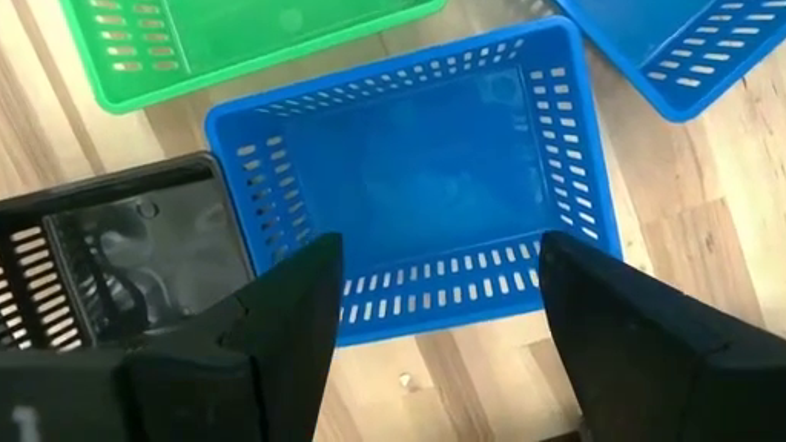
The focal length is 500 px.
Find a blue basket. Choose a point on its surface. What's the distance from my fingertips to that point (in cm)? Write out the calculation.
Where the fingertips would meet: at (445, 252), depth ≈ 10.9 cm
Blue basket: at (407, 181), depth ≈ 26.1 cm
Forward = object depth − fingertip depth = 26.1 − 10.9 = 15.2 cm
Right of the fingertips ≈ -0.5 cm
Down from the fingertips ≈ -1.1 cm
Distance = √(forward² + right² + down²) = √(15.2² + (-0.5)² + (-1.1)²) = 15.2 cm
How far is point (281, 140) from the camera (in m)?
0.26
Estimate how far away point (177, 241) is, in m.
0.28
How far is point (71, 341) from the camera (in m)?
0.29
